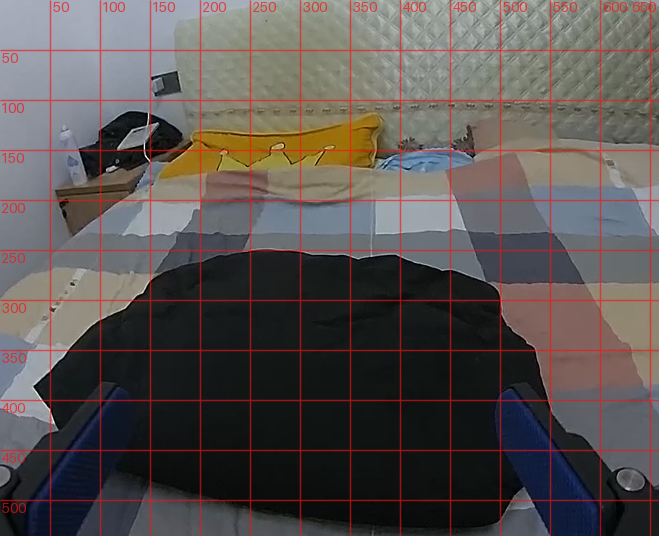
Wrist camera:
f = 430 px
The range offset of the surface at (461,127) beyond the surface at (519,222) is 371 mm.
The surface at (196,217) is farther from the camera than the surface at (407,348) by 607 mm.
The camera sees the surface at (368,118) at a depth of 1207 mm.
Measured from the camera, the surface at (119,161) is 1422 mm away.
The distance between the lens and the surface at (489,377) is 369 mm.
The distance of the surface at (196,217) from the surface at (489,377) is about 810 mm.
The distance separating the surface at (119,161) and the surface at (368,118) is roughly 913 mm.
